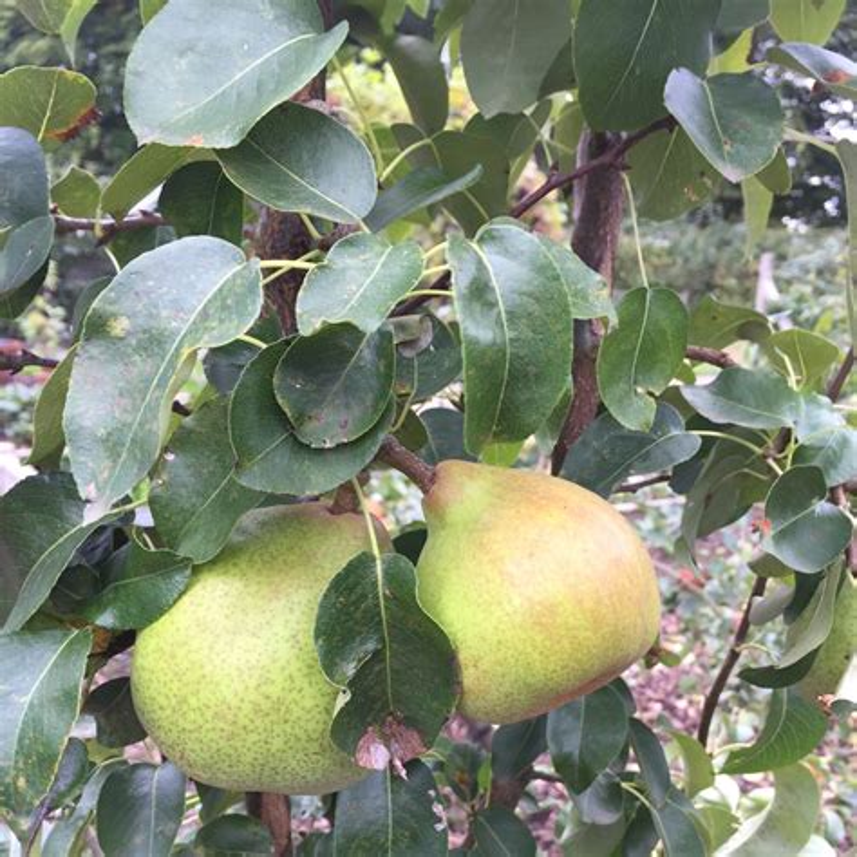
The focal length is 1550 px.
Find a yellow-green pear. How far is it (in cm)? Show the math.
Pixel: (252, 659)
Opposite edges: (223, 785), (288, 507)
Span in pixels = √((288 − 223)² + (785 − 507)²) = 285 px
Physical span ≈ 8.6 cm
Distance = focal length × physical span / span in pixels = 1550 × 8.6 / 285 = 46.8 cm
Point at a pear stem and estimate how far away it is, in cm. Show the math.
Pixel: (407, 463)
Opposite edges: (382, 443), (433, 483)
Span in pixels = √((433 − 382)² + (483 − 443)²) = 65 px
Physical span ≈ 2.1 cm
Distance = focal length × physical span / span in pixels = 1550 × 2.1 / 65 = 50.1 cm
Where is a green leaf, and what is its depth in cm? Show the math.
Pixel: (149, 357)
Opposite edges: (76, 480), (217, 241)
Span in pixels = √((217 − 76)² + (480 − 241)²) = 277 px
Physical span ≈ 7.6 cm
Distance = focal length × physical span / span in pixels = 1550 × 7.6 / 277 = 42.5 cm
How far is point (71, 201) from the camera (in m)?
0.554
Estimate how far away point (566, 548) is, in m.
0.458
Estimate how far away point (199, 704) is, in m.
0.460
